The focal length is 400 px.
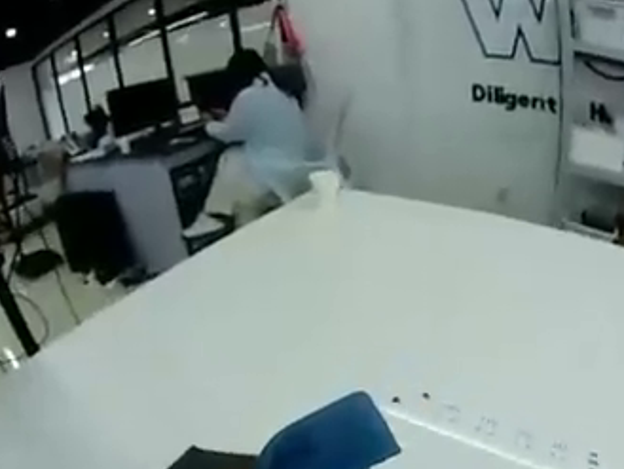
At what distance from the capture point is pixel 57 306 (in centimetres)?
205.2

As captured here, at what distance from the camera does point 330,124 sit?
2.490 metres

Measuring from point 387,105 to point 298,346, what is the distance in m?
2.127

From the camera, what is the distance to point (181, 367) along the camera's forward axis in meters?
0.454

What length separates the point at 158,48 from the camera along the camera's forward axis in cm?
392.1

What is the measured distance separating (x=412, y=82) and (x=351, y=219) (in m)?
1.803

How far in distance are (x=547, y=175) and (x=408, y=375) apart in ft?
7.183

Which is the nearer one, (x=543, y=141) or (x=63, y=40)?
(x=543, y=141)

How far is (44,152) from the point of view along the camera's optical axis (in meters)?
4.074

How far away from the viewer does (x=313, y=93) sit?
2499 millimetres

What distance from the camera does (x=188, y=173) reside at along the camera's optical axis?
210.6cm

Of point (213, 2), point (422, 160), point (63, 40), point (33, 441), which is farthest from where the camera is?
point (63, 40)

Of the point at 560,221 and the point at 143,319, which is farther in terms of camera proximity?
the point at 560,221

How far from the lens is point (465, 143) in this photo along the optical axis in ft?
7.662

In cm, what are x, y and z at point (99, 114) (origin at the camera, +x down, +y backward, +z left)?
(-151.7, -414.7, 243.3)

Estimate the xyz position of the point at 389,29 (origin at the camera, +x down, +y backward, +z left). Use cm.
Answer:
(-120.6, -210.7, -48.1)

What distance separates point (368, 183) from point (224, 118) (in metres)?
1.014
